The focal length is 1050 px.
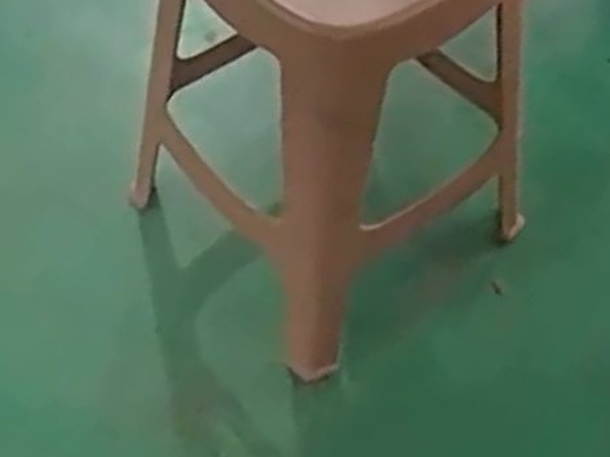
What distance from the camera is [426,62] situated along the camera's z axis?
128.7 cm

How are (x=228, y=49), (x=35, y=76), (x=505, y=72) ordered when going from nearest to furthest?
(x=505, y=72), (x=228, y=49), (x=35, y=76)

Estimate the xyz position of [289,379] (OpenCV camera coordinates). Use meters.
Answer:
(-0.018, 0.167, 1.169)

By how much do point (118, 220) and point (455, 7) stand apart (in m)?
0.573

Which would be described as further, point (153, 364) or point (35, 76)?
point (35, 76)

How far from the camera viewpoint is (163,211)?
1272 mm

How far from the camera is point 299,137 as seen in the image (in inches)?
41.17

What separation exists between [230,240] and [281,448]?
0.782 feet

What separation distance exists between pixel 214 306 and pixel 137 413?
0.546 feet

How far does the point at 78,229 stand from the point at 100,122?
0.489 ft

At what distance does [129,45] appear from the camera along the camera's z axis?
1413 mm

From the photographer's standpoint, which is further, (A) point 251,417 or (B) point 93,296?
(B) point 93,296

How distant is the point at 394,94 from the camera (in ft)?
4.373

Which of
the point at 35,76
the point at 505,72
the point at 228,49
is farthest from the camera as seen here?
the point at 35,76

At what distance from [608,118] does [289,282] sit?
51.9 centimetres

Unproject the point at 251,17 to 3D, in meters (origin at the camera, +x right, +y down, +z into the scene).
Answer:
(-0.049, -0.190, 0.946)

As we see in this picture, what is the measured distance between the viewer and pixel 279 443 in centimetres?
116.4

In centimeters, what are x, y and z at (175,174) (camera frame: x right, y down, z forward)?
(-15.5, -6.5, 124.8)

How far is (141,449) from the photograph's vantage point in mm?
1246

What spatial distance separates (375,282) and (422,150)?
0.180 metres

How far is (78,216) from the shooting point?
135.1cm

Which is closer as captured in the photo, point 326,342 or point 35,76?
point 326,342

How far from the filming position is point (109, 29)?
56.70 inches
